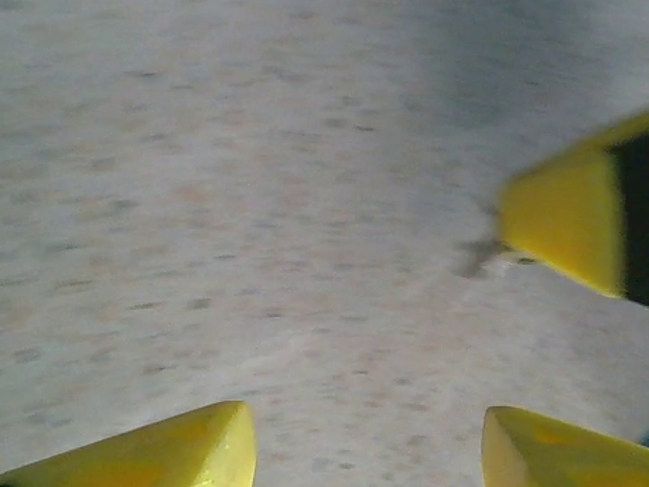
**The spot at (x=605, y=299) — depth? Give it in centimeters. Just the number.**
27.4

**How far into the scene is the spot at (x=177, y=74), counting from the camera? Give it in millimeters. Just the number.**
153

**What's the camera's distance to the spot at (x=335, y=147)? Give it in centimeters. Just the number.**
18.1

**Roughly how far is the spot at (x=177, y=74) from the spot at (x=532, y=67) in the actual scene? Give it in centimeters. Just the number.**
14.6

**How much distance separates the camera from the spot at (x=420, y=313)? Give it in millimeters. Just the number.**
212

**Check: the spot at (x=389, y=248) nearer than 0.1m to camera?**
no

